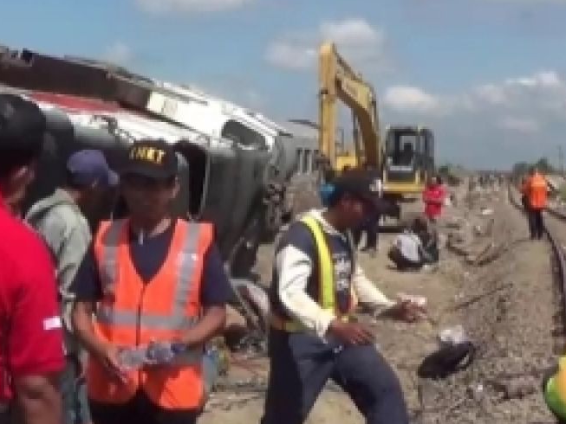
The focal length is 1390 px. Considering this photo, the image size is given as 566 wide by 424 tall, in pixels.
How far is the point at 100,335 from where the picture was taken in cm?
517

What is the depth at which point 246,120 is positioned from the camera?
60.7 ft

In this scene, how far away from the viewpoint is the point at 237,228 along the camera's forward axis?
43.9ft

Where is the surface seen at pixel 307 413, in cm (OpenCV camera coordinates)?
(12, 100, 686)

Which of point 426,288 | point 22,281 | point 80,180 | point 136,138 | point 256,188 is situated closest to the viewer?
point 22,281

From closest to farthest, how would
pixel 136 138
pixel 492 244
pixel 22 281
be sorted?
pixel 22 281
pixel 136 138
pixel 492 244

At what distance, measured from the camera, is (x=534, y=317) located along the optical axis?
16.0 meters

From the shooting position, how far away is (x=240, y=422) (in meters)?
8.99

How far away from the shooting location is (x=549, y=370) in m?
11.4

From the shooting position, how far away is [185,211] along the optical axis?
35.0ft

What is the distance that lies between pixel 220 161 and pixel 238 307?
4.63 feet

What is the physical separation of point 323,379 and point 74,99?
20.4 ft

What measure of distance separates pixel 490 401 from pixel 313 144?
648 inches

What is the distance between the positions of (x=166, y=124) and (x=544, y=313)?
537cm

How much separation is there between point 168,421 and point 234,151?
27.1 ft

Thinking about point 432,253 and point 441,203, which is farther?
point 441,203

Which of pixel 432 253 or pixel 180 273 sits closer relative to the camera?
pixel 180 273

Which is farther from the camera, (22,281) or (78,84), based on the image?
(78,84)

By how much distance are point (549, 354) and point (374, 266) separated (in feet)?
34.7

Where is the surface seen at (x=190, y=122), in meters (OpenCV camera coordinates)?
(-1.08, -1.05, 16.26)

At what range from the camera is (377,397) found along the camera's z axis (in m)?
6.86

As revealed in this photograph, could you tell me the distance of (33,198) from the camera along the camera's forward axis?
774 centimetres

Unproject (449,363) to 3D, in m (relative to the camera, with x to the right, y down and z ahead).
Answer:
(1.44, 1.32, 12.06)
